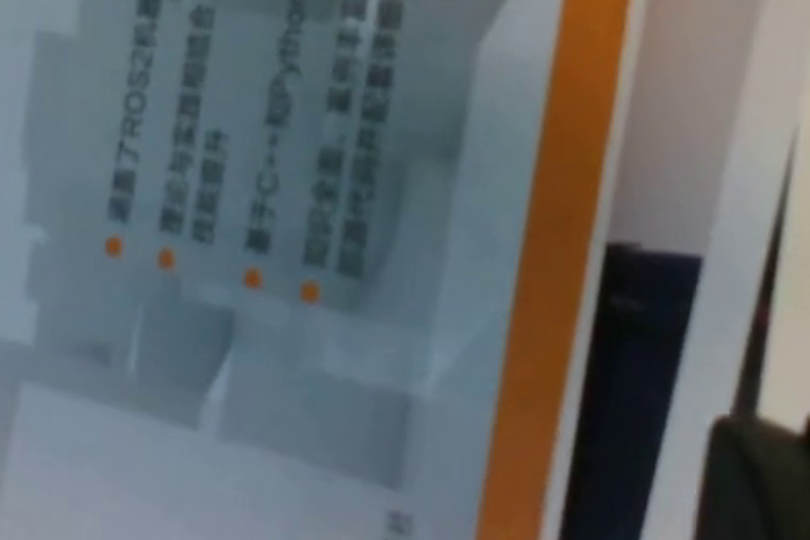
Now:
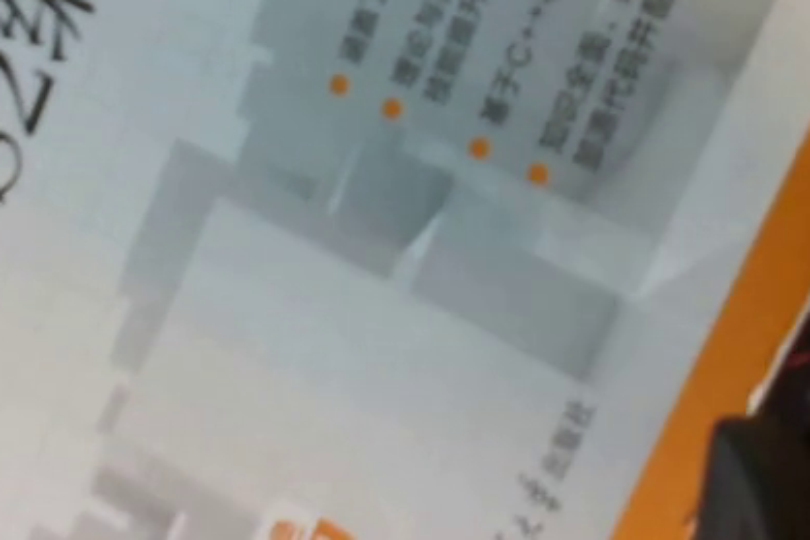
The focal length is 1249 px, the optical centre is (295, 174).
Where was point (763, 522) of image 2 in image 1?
on the gripper
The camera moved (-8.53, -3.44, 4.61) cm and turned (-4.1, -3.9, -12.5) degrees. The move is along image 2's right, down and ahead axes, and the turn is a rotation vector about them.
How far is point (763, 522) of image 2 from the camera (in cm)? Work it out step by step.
Match in image 1: it moves with the camera, so can't triangulate
Depth ≈ 9.7 cm
